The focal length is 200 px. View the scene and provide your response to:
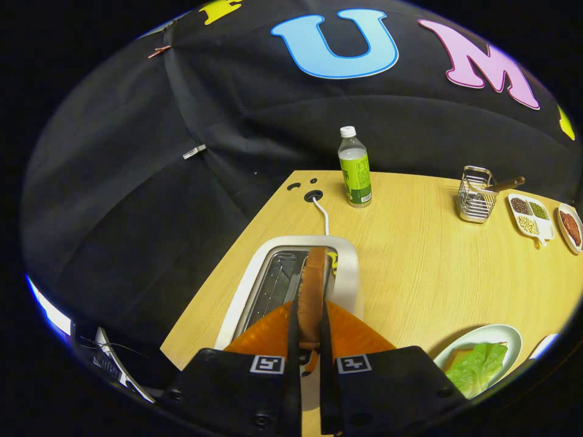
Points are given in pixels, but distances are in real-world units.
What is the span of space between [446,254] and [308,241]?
0.272 metres

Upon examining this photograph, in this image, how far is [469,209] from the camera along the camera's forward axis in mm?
297

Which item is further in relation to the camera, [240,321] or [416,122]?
[416,122]

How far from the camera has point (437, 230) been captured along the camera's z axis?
323mm

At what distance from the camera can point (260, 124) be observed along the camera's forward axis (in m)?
0.625

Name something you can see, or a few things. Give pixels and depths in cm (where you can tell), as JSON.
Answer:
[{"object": "wire basket", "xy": [475, 197]}, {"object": "leafy greens", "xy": [475, 363]}, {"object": "green-labelled bottle", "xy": [355, 170], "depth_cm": 39.6}, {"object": "pale plate", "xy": [501, 334]}, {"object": "white toaster", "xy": [350, 267], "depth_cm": 16.9}]

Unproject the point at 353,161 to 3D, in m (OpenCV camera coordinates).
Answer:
(0.126, -0.138, 0.382)

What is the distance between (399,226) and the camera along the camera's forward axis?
0.369m

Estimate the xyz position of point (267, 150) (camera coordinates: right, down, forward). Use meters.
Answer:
(-0.095, -0.296, 0.712)

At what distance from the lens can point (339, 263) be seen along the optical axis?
17.7cm

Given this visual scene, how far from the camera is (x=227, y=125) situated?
67.8 cm

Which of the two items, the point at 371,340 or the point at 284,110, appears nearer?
the point at 371,340

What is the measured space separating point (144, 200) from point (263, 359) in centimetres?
75.9

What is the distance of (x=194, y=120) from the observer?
66.8 centimetres

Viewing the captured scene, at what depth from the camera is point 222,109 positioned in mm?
624

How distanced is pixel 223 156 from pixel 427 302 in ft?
2.905

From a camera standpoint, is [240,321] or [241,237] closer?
[240,321]

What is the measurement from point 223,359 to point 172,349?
16.43 inches
